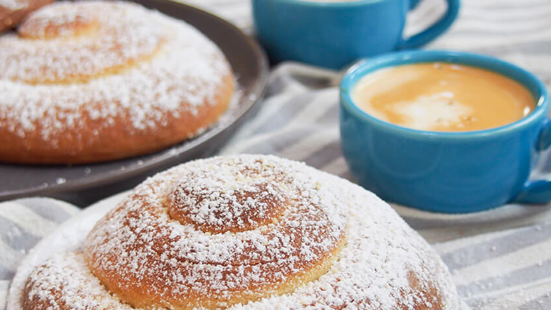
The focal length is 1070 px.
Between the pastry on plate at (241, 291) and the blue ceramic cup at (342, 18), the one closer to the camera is the pastry on plate.
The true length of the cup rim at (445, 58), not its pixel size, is 9.3cm.
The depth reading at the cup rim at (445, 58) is 49.6cm.
